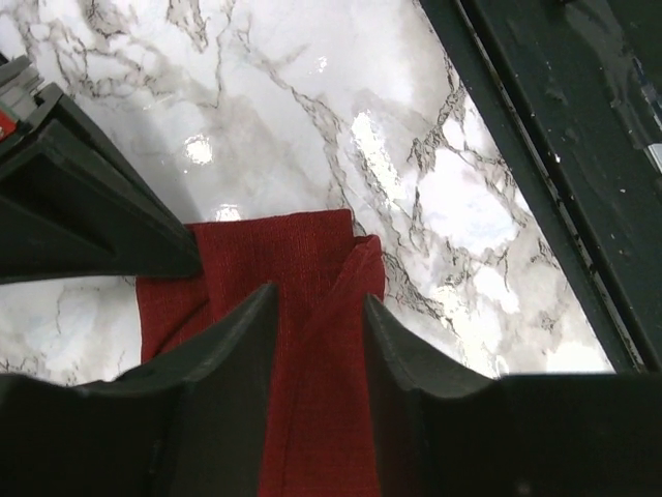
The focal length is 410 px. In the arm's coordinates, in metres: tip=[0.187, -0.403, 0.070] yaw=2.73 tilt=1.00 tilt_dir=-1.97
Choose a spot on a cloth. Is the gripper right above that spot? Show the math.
Cloth: at (318, 445)
Going straight down, the gripper lands at: (320, 304)
Error right in the picture ≈ -0.002 m
Error up in the picture ≈ -0.062 m
Picture right, in the arm's axes = (cos(yaw), sin(yaw)) = (cos(2.73), sin(2.73)) = (-0.916, 0.400)
Picture up, in the arm's axes = (-sin(yaw), cos(yaw)) = (-0.400, -0.916)
Move = error right × picture right + error up × picture up = -0.002 × (-0.916, 0.400) + (-0.062) × (-0.400, -0.916) = (0.027, 0.056) m
New position = tip + move = (0.187, -0.403) + (0.027, 0.056) = (0.214, -0.347) m
Length of the move = √(0.027² + 0.056²) = 0.062 m
Lined up (within 0.02 m)? 0.062 ≥ 0.02, so no
